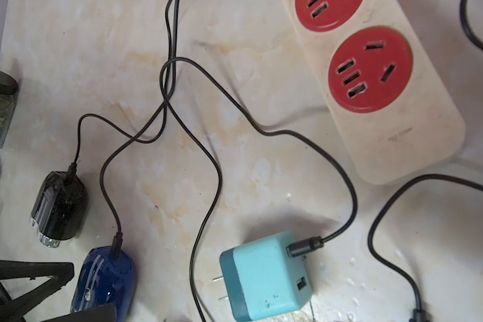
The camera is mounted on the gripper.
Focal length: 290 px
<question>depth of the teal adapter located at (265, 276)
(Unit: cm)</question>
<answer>Approximately 16.7 centimetres</answer>
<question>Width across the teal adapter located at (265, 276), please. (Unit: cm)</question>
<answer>Approximately 4.9 centimetres</answer>
